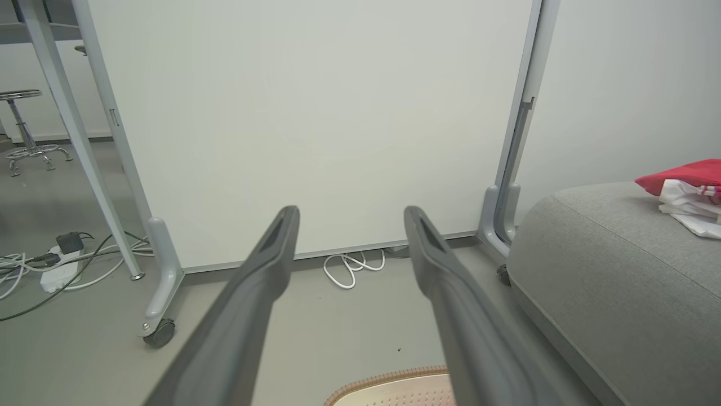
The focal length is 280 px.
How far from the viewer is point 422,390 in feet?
1.43

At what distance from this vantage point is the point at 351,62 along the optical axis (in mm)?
626

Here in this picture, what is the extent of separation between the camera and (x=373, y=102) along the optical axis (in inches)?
26.58

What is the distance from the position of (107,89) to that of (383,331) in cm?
81.9

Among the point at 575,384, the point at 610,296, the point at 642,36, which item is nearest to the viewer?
the point at 610,296

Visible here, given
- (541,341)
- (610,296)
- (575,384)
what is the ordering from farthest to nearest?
1. (541,341)
2. (575,384)
3. (610,296)

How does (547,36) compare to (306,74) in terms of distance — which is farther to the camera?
(547,36)

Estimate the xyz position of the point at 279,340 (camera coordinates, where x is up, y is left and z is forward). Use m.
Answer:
(-0.347, 0.192, 0.648)

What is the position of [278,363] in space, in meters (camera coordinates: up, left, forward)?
(-0.372, 0.178, 0.597)

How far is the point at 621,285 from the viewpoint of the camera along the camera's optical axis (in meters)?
0.41

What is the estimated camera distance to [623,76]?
768mm

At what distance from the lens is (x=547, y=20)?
0.67m

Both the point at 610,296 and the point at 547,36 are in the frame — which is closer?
the point at 610,296

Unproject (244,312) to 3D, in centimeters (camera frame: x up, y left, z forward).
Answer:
(-2.9, 2.8, 6.7)

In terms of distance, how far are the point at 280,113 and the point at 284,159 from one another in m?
0.12

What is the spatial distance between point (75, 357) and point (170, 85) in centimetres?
66.5

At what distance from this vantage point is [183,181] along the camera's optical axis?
0.67 meters

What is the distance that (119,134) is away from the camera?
59.3 centimetres

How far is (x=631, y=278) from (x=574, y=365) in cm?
22.8

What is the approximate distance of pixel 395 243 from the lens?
877mm

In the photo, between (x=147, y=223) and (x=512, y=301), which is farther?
(x=512, y=301)

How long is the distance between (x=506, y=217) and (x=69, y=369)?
4.051ft

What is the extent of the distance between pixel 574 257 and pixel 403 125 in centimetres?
46.4
